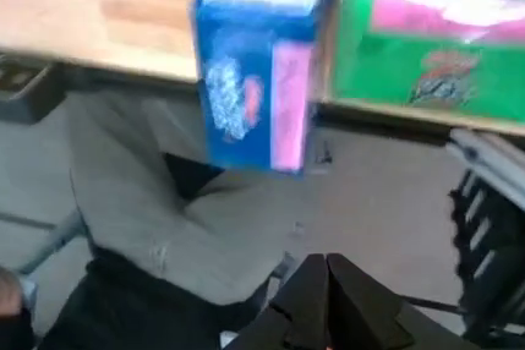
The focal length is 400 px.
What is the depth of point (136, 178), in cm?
77.5
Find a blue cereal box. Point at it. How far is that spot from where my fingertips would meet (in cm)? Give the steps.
Where the fingertips would meet: at (331, 270), depth ≈ 10.9 cm
Blue cereal box: at (257, 16), depth ≈ 13.2 cm
Forward = object depth - fingertip depth = 13.2 - 10.9 = 2.3 cm
Right of the fingertips ≈ -2.2 cm
Down from the fingertips ≈ -8.0 cm
Total distance = √(forward² + right² + down²) = √(2.3² + (-2.2)² + (-8.0)²) = 8.6 cm
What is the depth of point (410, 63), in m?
0.129
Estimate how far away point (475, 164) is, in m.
0.281
